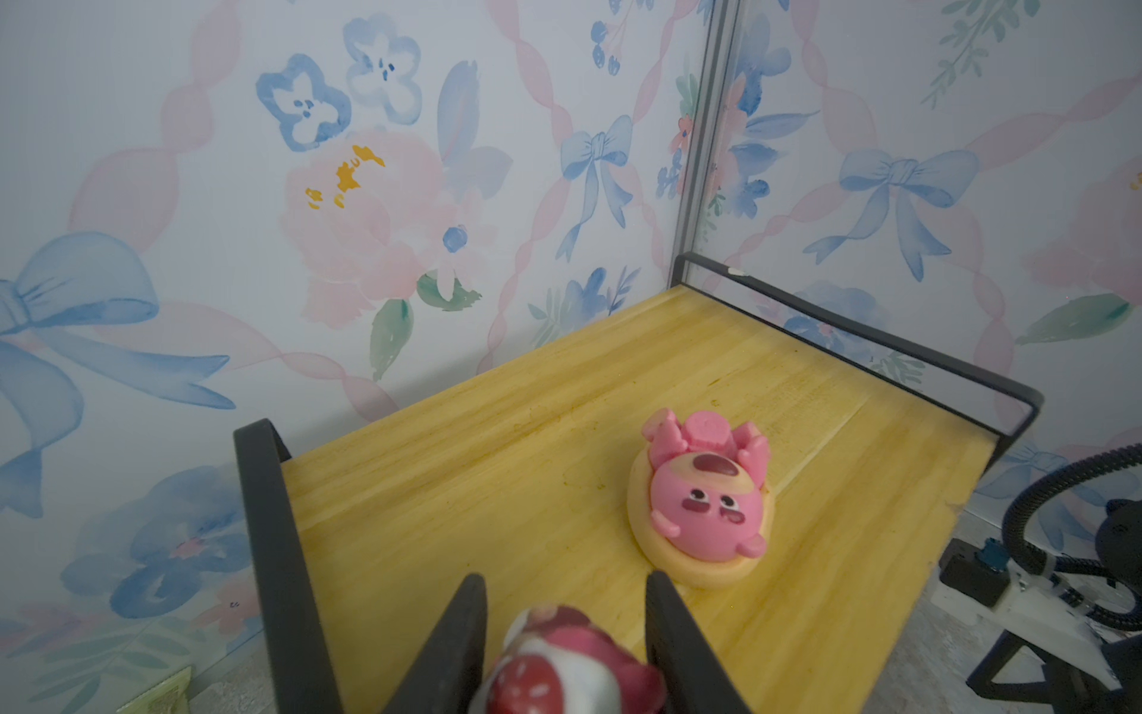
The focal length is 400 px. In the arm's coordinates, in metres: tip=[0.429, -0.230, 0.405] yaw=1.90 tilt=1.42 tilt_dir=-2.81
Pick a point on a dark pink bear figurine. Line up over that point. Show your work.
Dark pink bear figurine: pixel (568, 668)
Where the gripper would land: (561, 679)
Gap right in the image ~ 0.002 m
Gap up in the image ~ -0.020 m, after correcting for the viewing angle (in raw pixels, the point is above the landing spot)
Image right, in the arm's axes = (cos(yaw), sin(yaw)) = (cos(1.90), sin(1.90)) = (-0.323, 0.946)
Image up, in the arm's axes = (-sin(yaw), cos(yaw)) = (-0.946, -0.323)
Move = gap right * image right + gap up * image up = 0.002 * (-0.323, 0.946) + (-0.020) * (-0.946, -0.323) = (0.018, 0.008) m
New position = tip + move = (0.429, -0.230) + (0.018, 0.008) = (0.447, -0.222) m
Length of the move = sqrt(0.018**2 + 0.008**2) = 0.01970 m
Lined up already (within 0.02 m)? 0.01970 < 0.02, so yes
